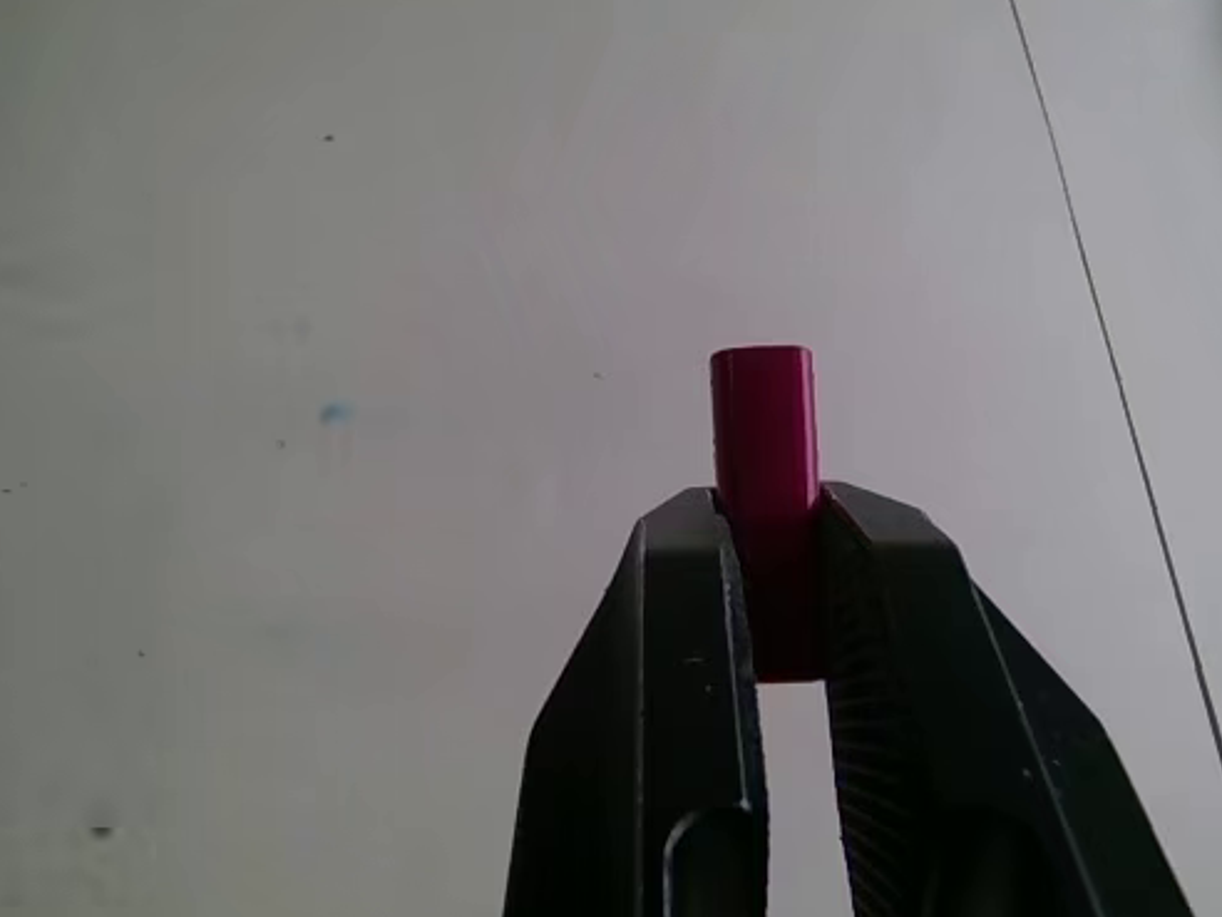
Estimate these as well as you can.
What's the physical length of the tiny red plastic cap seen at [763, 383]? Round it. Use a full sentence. The physical length of the tiny red plastic cap seen at [763, 383] comes to roughly 3 cm.
